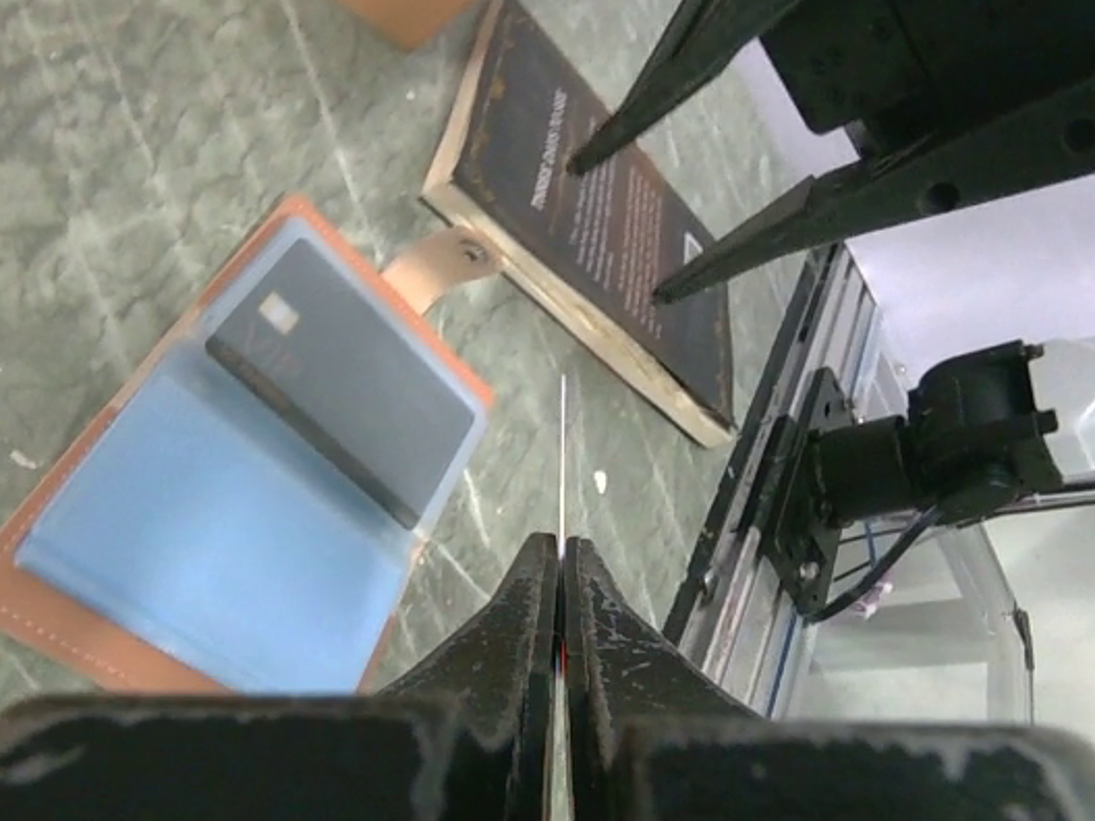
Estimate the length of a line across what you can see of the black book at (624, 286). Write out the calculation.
True size ≈ 21.3 cm
Opposite edges: (461, 89), (732, 416)
Size in pixels = √((732 - 461)² + (416 - 89)²) = 425 px
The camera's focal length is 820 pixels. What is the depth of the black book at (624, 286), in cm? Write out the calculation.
Distance from the camera = focal length · true size / size in pixels = 820 · 21.3 / 425 = 41.1 cm
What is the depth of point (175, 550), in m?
0.21
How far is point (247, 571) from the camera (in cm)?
22.1
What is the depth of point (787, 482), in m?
0.51
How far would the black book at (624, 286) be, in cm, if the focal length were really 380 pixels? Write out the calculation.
Distance from the camera = focal length · true size / size in pixels = 380 · 21.3 / 425 = 19.0 cm
